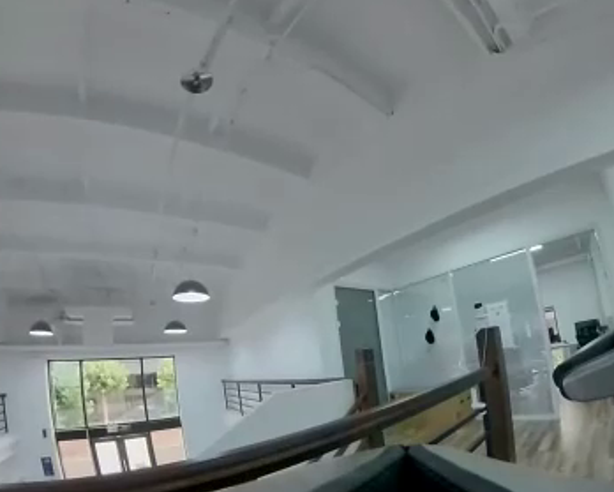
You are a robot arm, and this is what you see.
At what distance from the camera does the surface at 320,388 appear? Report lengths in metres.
Around 2.43 m
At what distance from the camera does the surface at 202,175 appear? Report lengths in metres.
Around 4.04 m
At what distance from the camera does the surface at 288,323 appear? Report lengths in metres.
Around 4.47 m
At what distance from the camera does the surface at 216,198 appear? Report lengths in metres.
Around 4.57 m
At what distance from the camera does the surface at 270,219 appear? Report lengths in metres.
Around 5.04 m
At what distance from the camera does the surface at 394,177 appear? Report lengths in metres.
Around 2.58 m
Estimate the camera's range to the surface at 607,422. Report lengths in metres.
Around 1.25 m
